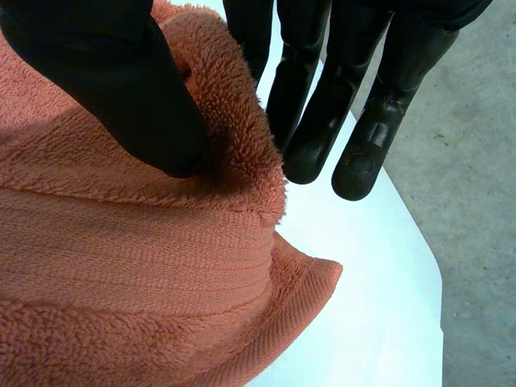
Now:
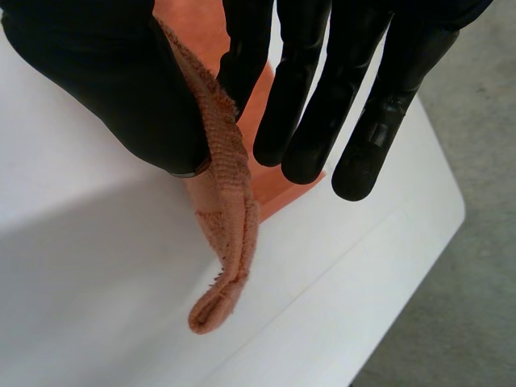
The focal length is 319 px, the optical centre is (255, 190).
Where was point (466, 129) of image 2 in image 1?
[428, 179]
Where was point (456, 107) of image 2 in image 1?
[414, 156]
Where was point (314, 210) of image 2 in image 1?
[306, 356]
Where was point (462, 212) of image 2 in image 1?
[438, 273]
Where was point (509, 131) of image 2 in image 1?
[475, 180]
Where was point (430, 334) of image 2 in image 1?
out of view
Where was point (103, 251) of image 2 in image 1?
out of view
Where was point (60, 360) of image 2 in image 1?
out of view
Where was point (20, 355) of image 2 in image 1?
out of view
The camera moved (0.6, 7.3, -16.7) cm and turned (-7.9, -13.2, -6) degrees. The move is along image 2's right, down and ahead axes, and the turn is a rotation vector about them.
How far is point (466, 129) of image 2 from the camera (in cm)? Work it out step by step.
In image 1: (428, 179)
Lens distortion: small
Corrected for the turn = (428, 179) rotated by (7.9, 13.2, 6) degrees = (545, 155)
Disparity in x = 545 - 466 = 79 px
Pixels from centre = 545 - 255 = 290 px
Depth = (focal length · move right - pixels from centre · move ahead) / disparity = (319 · 0.6 - 290 · (-16.7)) / 79 = (191.4 - (-4843)) / 79 = 5034.4 / 79 = 63.7 cm
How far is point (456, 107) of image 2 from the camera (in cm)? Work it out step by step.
In image 1: (414, 156)
Lens distortion: small
Corrected for the turn = (414, 156) rotated by (7.9, 13.2, 6) degrees = (531, 125)
Disparity in x = 531 - 456 = 75 px
Pixels from centre = 531 - 255 = 276 px
Depth = (focal length · move right - pixels from centre · move ahead) / disparity = (319 · 0.6 - 276 · (-16.7)) / 75 = (191.4 - (-4609.2)) / 75 = 4800.6 / 75 = 64.0 cm
